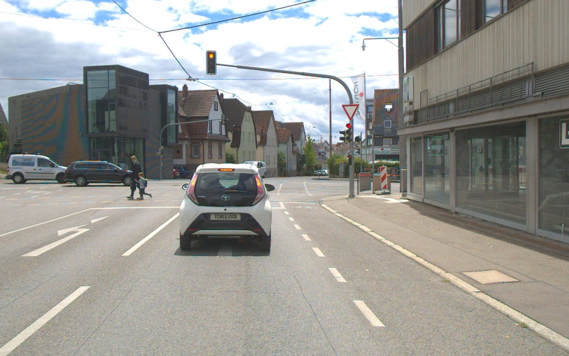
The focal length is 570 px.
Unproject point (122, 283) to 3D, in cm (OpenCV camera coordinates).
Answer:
(-205, 127, 716)

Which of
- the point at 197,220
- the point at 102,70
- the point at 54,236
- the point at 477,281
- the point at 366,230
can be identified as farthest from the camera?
the point at 102,70

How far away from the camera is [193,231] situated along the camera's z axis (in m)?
9.44

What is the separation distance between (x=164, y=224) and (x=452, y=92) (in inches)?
338

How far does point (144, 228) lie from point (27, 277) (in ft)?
18.6

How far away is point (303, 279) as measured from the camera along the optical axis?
758cm

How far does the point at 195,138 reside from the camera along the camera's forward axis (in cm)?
7093

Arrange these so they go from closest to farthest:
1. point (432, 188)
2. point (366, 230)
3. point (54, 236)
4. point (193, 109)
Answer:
point (54, 236) → point (366, 230) → point (432, 188) → point (193, 109)

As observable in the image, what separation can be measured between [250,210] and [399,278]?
2800 millimetres

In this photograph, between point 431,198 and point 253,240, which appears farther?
point 431,198

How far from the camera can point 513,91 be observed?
1228cm

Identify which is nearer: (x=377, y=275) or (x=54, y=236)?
(x=377, y=275)

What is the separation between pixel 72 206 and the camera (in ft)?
69.3

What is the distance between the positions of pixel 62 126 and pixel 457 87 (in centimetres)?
4538

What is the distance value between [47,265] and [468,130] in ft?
39.1

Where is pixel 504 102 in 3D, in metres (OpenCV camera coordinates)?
(4.75, -1.55, 12.31)

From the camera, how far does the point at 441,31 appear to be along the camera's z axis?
17.9 meters

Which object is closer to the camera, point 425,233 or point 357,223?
point 425,233

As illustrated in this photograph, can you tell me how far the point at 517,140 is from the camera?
12385 millimetres

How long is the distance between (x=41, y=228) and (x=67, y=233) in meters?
1.90

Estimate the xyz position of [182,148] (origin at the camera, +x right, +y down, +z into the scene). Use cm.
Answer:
(-1298, -359, 7196)

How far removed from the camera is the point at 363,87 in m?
64.2

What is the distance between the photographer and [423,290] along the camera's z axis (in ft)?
23.5
